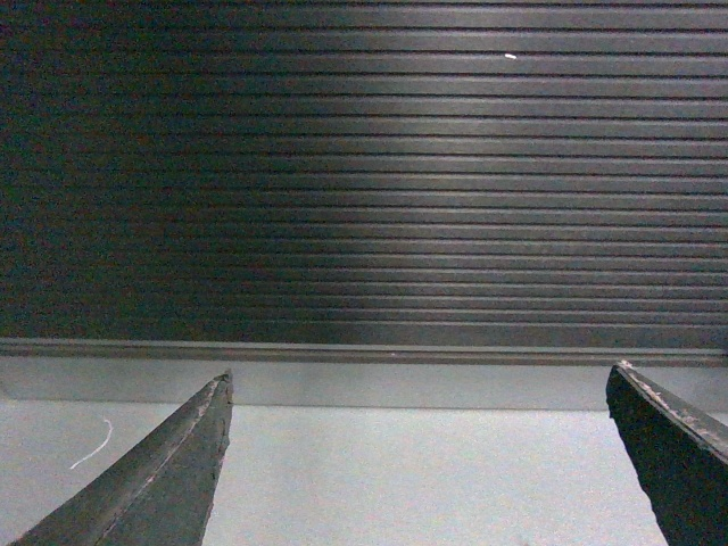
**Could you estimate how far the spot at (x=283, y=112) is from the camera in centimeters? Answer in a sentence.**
The camera's distance to the spot at (x=283, y=112) comes out to 53.6 cm.

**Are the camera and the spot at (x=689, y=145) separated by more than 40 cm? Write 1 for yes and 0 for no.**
1

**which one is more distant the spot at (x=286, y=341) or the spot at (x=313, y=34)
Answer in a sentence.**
When the spot at (x=286, y=341) and the spot at (x=313, y=34) are compared by camera distance, the farther is the spot at (x=286, y=341).

